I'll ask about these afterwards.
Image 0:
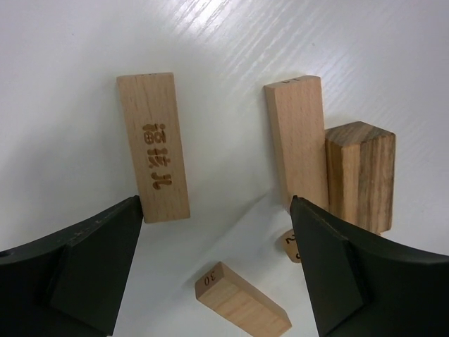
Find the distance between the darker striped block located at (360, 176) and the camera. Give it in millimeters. 137 mm.
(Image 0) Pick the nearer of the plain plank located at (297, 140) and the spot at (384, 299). The spot at (384, 299).
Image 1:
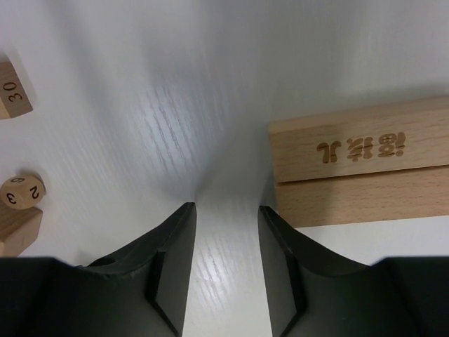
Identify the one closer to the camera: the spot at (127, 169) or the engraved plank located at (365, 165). The engraved plank located at (365, 165).
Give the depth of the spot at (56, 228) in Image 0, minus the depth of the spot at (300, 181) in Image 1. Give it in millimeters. 25 mm.
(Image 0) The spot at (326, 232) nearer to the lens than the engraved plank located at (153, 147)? Yes.
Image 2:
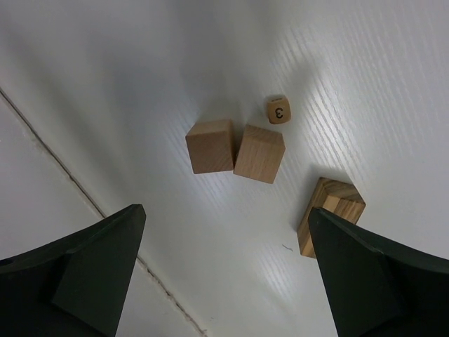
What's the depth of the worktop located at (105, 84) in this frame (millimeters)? 208 mm.
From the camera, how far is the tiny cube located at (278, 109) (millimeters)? 188 mm.
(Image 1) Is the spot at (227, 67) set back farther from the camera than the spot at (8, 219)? No.
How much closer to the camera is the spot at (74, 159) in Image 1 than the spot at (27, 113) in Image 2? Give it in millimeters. 73 mm.
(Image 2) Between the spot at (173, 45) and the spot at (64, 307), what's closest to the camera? The spot at (64, 307).
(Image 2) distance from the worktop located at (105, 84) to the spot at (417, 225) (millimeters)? 278 mm.
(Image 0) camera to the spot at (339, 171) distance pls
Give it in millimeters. 138 mm.
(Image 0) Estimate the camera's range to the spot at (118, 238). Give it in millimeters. 120 mm.
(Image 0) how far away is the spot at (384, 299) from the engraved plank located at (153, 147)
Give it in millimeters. 104 mm.
